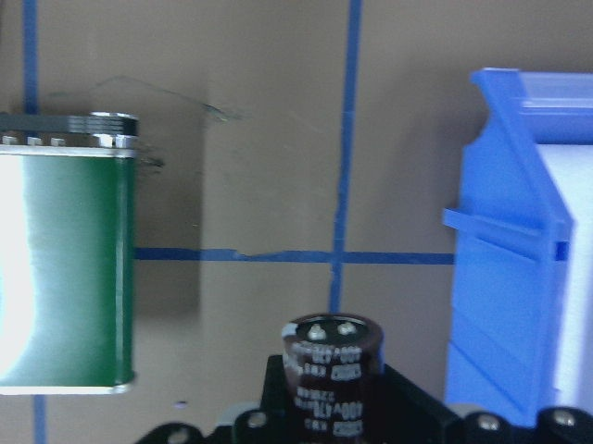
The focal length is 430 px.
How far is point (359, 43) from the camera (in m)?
0.326
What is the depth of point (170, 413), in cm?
35.7
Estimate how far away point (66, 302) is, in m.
0.272
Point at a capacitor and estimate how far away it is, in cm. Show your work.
Location: (334, 364)
Endpoints: (285, 378), (379, 378)
Apparent size = 379 − 285 = 94 px
Actual size ≈ 2.6 cm
Distance = focal length × actual size ÷ apparent size = 430 × 2.6 ÷ 94 = 11.9 cm
